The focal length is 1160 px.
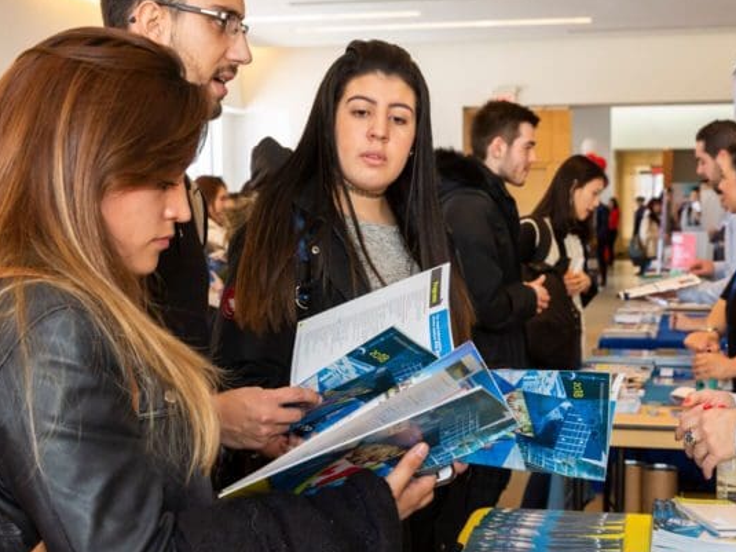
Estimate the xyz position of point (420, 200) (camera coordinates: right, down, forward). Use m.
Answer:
(0.10, -0.14, 2.23)

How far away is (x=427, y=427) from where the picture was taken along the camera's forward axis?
47.1 inches

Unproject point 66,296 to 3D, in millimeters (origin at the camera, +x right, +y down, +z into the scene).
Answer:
(-266, 19, 1029)

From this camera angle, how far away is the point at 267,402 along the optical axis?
146cm

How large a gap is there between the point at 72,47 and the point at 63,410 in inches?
14.1

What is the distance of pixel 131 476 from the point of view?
1012 mm

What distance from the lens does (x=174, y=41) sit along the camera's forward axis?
6.27 ft

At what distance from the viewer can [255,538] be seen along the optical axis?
3.43ft

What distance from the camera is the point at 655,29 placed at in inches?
574

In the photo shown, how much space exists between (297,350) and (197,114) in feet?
1.69

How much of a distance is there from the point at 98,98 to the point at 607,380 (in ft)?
2.39

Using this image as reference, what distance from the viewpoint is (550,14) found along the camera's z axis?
13.2 metres

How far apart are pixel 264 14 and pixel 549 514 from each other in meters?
11.1

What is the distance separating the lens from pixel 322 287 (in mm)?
2042

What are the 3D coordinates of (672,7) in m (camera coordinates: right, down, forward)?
(3.34, -2.94, 12.86)

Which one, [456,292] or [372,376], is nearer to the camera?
[372,376]

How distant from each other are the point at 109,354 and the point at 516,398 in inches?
24.7

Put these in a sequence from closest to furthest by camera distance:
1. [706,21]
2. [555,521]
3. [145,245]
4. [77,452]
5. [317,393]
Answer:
[77,452], [145,245], [317,393], [555,521], [706,21]

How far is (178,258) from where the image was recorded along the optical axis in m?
1.84

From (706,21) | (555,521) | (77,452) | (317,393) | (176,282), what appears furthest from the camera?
(706,21)

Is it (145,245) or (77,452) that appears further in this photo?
(145,245)

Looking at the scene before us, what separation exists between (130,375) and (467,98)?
1474cm

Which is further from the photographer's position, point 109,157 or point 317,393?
point 317,393
